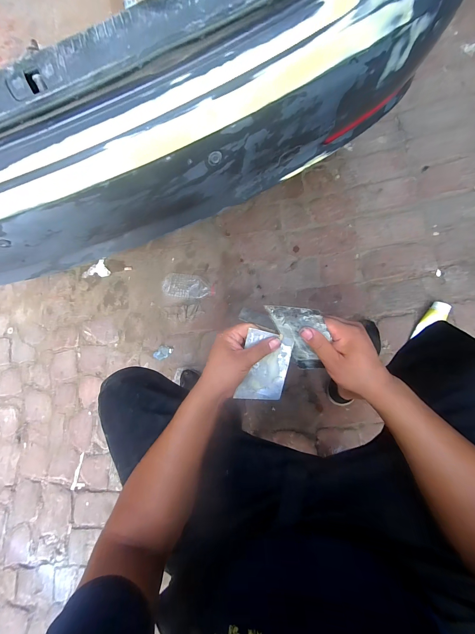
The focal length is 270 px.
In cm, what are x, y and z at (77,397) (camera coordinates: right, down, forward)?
(-61.1, 30.9, 99.7)

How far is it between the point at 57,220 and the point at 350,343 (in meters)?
0.532

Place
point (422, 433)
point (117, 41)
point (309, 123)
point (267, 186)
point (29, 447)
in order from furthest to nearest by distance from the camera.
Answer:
point (29, 447) → point (267, 186) → point (309, 123) → point (117, 41) → point (422, 433)

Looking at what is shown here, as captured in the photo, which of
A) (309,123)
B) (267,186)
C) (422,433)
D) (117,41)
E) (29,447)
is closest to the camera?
(422,433)

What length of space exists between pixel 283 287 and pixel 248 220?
0.973 ft

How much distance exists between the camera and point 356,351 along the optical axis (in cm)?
36.4

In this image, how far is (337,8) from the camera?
14.96 inches

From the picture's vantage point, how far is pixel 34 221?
462 mm

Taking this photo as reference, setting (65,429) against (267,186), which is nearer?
(267,186)

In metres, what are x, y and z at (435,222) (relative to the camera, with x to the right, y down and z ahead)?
(0.697, -0.331, 0.973)

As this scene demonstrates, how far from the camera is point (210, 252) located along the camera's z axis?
41.02 inches

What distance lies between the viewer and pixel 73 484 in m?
0.924

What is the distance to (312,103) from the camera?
451 mm

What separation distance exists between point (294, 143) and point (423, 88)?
840 mm

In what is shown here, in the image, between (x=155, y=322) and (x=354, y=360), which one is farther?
(x=155, y=322)

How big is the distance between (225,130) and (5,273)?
59.1cm

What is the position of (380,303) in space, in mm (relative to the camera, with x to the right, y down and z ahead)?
(486, -44, 929)

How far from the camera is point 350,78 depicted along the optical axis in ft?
1.469

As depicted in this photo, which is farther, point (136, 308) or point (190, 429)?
point (136, 308)

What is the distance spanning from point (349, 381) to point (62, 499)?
3.617ft

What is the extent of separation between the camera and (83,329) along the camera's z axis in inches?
41.15

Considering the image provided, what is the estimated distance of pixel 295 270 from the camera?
986 millimetres

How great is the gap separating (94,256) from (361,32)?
2.059 ft
